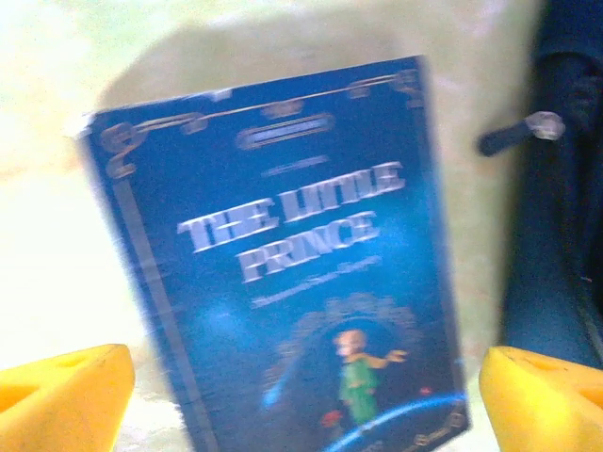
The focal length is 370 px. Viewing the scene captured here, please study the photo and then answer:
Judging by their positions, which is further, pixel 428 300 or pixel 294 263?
pixel 428 300

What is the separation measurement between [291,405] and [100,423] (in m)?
0.105

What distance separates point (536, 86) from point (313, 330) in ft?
0.637

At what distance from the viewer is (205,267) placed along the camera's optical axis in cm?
14.5

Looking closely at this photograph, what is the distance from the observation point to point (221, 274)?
0.148 metres

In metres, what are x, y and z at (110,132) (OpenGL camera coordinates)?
(-0.064, 0.031, -0.124)

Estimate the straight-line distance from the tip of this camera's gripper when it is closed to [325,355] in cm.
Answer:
8.6

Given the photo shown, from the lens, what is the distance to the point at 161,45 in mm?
138

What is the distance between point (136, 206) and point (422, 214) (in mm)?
129

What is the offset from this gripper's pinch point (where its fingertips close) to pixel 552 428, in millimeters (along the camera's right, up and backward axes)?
(46, -8, 27)

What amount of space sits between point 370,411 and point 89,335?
5.43 inches

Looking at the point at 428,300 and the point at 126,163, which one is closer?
the point at 126,163

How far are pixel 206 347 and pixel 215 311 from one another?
15 millimetres

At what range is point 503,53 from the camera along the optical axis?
0.712ft

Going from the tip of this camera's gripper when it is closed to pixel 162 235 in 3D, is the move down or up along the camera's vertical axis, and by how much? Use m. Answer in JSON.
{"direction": "up", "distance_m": 0.026}

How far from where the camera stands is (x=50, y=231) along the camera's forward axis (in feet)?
0.427

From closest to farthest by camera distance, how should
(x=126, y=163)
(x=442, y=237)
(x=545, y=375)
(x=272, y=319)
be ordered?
(x=545, y=375)
(x=126, y=163)
(x=272, y=319)
(x=442, y=237)

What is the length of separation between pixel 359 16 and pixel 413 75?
0.039m

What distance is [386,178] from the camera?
0.171 m

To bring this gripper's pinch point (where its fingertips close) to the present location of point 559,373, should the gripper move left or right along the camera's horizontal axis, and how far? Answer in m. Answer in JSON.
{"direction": "right", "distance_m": 0.051}

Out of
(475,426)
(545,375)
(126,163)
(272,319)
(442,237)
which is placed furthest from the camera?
(475,426)

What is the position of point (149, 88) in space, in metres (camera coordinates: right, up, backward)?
(-0.057, 0.052, -0.138)

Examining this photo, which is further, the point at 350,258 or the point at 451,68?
the point at 451,68

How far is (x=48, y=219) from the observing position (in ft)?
0.424

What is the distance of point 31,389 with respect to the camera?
0.229ft

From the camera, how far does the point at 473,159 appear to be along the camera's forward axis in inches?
8.56

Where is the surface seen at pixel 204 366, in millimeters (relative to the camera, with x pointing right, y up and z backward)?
(-39, -57, -150)
